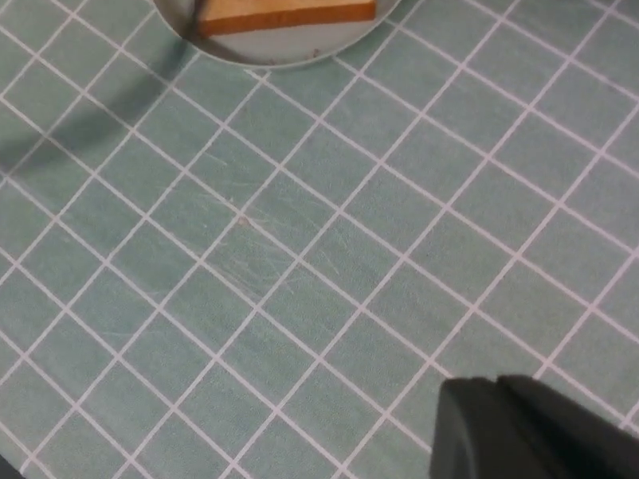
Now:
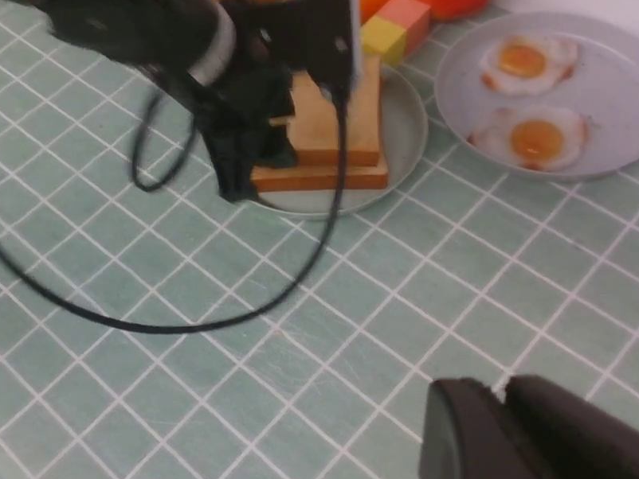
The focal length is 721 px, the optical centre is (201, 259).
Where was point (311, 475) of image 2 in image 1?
[284, 388]
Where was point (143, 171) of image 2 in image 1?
[70, 12]
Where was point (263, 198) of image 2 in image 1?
[220, 44]
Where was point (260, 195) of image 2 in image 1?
[216, 39]
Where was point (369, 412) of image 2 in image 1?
[349, 313]
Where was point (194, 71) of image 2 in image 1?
moved
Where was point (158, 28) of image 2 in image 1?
moved
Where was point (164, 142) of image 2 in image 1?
out of view
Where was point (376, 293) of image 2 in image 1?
[359, 163]
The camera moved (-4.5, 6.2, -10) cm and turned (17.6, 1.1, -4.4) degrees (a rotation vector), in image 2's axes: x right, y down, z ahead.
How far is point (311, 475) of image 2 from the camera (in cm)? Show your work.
In image 1: (284, 388)
Lens distortion: small
Without the rotation = (284, 388) rotated by (-17.6, -1.1, 4.4) degrees = (258, 644)
Disparity in y = 644 − 475 = 169 px
Pixels from centre = 644 − 259 = 385 px
Depth = (focal length × move down − pixels from centre × move ahead) / disparity = (721 × 6.2 − 385 × (-10)) / 169 = (4470.2 − (-3850)) / 169 = 8320.2 / 169 = 49.2 cm
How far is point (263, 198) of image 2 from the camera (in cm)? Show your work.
In image 1: (220, 44)
Lens distortion: small
Without the rotation = (220, 44) rotated by (-17.6, -1.1, 4.4) degrees = (213, 273)
Disparity in y = 273 − 198 = 75 px
Pixels from centre = 273 − 259 = 14 px
Depth = (focal length × move down − pixels from centre × move ahead) / disparity = (721 × 6.2 − 14 × (-10)) / 75 = (4470.2 − (-140)) / 75 = 4610.2 / 75 = 61.5 cm
